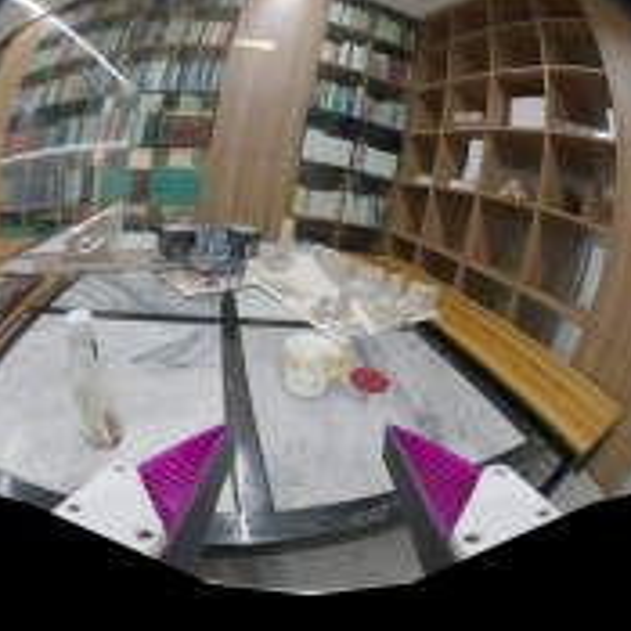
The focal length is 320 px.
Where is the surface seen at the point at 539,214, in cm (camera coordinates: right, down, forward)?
(124.3, -55.0, 134.8)

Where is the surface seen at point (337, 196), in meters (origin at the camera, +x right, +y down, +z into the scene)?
(0.193, -1.043, 2.630)

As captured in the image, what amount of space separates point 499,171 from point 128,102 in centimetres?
281.7

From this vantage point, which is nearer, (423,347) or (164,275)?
(423,347)

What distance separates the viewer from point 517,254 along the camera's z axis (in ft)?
6.62

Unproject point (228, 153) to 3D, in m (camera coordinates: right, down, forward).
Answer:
(-0.689, -1.295, 2.218)

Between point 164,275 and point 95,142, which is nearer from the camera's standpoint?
point 164,275

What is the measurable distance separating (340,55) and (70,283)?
8.822 feet

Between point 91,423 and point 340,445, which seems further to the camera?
point 340,445

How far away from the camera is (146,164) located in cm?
205.9

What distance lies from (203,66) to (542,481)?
3336 millimetres

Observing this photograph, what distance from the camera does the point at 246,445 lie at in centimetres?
45.0

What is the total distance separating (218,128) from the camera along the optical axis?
2.10 m

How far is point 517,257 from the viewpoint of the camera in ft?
6.66

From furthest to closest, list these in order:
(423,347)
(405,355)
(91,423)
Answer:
(423,347) → (405,355) → (91,423)

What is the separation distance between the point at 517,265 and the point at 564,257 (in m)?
0.46

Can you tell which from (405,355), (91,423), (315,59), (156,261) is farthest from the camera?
(315,59)

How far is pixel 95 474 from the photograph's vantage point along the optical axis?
12.26 inches

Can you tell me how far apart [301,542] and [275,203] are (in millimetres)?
2528

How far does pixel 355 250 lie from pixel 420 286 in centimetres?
227.1

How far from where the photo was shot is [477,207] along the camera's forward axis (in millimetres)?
1830

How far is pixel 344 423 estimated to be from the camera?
53.9cm

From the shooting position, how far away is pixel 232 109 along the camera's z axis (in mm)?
2058
